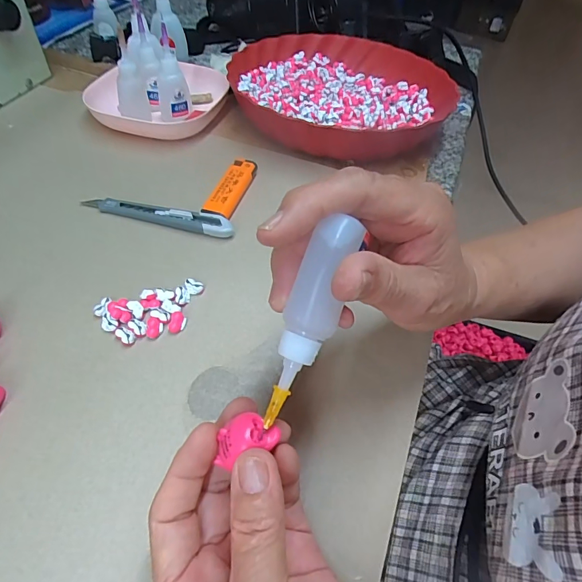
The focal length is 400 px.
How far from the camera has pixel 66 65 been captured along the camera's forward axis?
52.1 cm

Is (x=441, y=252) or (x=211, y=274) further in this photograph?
(x=211, y=274)

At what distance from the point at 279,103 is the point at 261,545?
404 millimetres

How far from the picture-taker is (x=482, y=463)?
26.8cm

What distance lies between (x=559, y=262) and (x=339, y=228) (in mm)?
204

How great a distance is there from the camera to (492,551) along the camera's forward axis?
182 millimetres

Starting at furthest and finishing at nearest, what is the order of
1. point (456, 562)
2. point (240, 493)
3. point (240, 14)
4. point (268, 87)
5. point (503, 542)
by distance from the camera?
point (240, 14), point (268, 87), point (456, 562), point (503, 542), point (240, 493)

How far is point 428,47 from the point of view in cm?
51.8

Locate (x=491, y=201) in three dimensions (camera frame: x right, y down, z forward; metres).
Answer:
(0.893, -0.396, 1.788)

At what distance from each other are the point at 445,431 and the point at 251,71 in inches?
17.36

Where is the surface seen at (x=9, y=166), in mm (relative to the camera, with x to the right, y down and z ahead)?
(-282, -124, 403)

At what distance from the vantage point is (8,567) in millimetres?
189

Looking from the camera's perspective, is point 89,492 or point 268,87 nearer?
point 89,492

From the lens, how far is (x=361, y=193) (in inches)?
6.06

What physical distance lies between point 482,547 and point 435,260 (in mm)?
184

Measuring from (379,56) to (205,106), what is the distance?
0.240 meters

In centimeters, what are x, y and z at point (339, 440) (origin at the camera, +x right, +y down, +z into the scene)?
(2.9, 8.9, 23.9)

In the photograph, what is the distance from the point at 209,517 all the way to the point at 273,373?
9.5cm

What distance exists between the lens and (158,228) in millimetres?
338

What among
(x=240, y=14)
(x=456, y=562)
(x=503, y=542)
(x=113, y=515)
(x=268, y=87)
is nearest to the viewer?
(x=503, y=542)

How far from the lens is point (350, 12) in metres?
0.541

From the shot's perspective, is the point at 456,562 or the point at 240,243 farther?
the point at 240,243

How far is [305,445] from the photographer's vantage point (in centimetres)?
23.5
